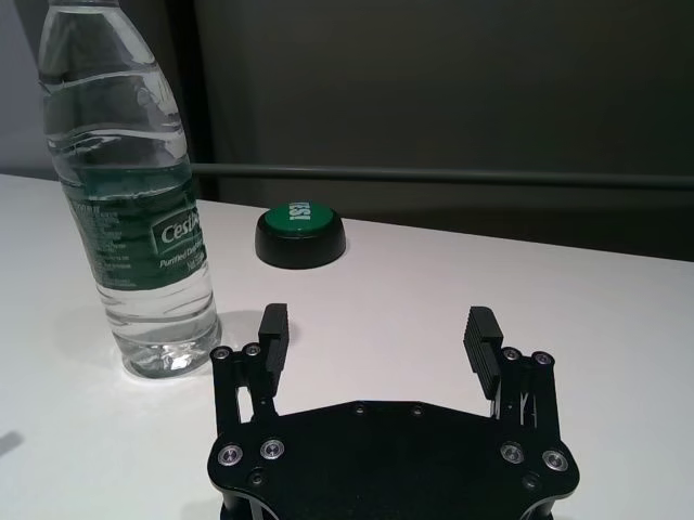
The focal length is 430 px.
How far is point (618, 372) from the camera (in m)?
0.276
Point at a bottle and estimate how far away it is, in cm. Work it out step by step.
Position in the image: (112, 119)
Edge pixels: (67, 200), (189, 166)
Apparent size = sqrt((189 - 67)^2 + (200 - 166)^2) = 127 px
Physical size ≈ 6.1 cm
Distance from the camera = focal length * physical size / apparent size = 430 * 6.1 / 127 = 20.7 cm
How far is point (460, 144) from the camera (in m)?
0.882
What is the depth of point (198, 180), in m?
1.027
